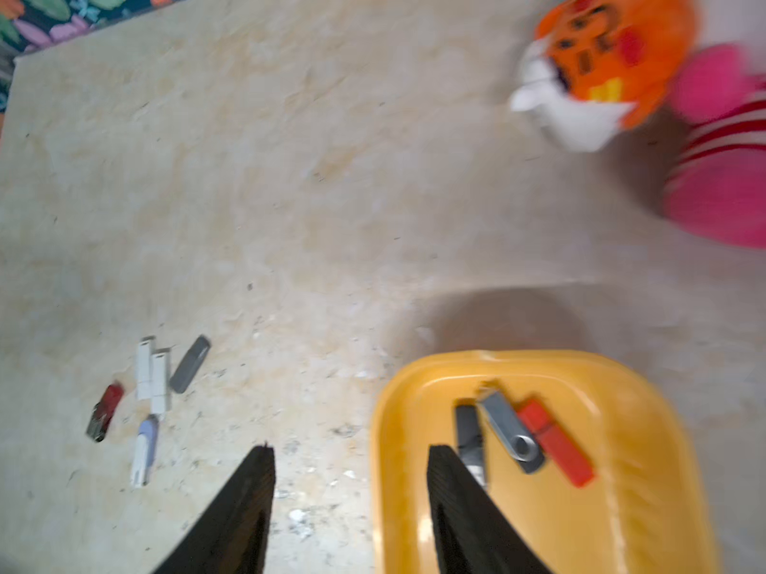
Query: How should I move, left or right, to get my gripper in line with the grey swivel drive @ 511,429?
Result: right
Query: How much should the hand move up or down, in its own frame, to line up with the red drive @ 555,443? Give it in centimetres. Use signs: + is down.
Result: 10.3
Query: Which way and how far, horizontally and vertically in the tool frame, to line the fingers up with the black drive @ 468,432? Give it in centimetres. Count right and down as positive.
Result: [9.6, 11.1]
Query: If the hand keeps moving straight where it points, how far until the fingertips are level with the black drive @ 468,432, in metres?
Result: 0.104
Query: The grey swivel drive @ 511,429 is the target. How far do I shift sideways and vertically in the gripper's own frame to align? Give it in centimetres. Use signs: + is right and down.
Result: [12.0, 10.0]
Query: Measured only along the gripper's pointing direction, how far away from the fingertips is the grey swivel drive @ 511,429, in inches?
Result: 3.8
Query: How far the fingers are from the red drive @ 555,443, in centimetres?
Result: 20.0
